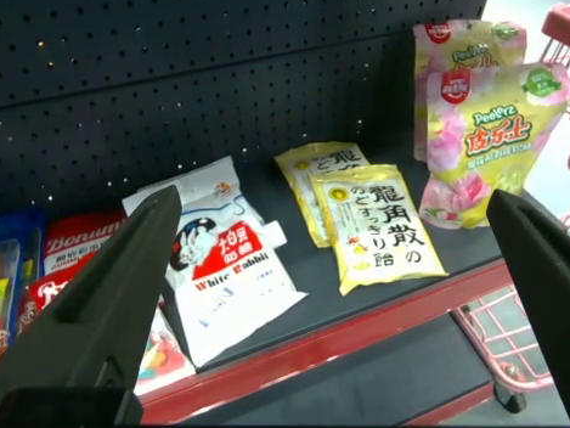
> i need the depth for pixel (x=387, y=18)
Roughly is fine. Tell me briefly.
Maybe 532 mm.
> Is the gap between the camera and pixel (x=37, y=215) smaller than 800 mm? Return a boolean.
True
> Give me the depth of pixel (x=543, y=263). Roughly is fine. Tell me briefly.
The camera is 95 mm from pixel (x=543, y=263).
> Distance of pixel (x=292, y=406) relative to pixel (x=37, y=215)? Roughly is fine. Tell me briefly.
Close to 543 mm.
